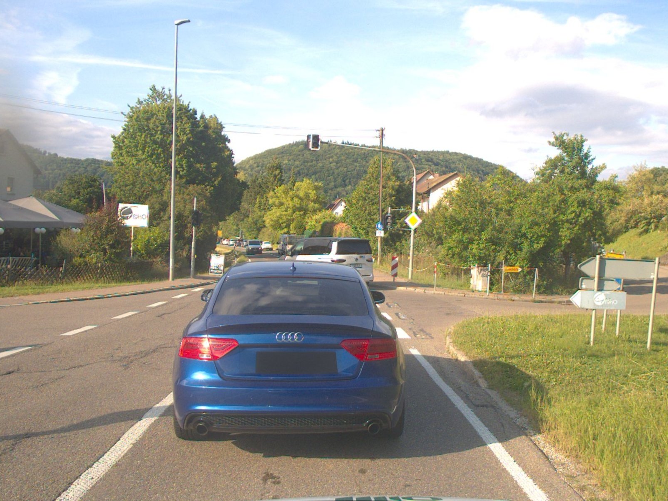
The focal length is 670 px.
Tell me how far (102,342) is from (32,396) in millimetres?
4413

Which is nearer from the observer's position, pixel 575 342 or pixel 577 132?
pixel 575 342

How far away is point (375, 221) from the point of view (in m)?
52.3

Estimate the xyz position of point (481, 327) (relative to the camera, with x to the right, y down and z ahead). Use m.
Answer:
(2.65, 1.32, 12.10)

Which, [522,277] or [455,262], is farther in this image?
[455,262]

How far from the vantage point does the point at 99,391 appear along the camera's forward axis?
23.9 feet

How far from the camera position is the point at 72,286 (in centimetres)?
2389

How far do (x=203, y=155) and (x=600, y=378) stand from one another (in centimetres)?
6590

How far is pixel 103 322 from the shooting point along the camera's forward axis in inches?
581

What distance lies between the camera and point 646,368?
9595 mm

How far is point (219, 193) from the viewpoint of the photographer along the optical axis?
234 feet

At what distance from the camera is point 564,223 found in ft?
88.5

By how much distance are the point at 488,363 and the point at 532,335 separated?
3.64 meters

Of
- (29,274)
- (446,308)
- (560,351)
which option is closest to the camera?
(560,351)

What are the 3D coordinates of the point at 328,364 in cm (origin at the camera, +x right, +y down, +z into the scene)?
(-3, 75, 467)

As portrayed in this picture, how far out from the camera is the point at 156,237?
3923 cm

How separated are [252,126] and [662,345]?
3863 centimetres

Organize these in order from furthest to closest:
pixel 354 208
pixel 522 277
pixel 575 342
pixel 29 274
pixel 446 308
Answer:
pixel 354 208 → pixel 522 277 → pixel 29 274 → pixel 446 308 → pixel 575 342

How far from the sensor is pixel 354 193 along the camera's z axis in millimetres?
60224

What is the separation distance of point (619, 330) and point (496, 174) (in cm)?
1537

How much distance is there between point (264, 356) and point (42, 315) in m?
13.4

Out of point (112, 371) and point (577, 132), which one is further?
point (577, 132)

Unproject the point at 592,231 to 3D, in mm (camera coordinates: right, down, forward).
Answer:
(10846, -764, 27973)
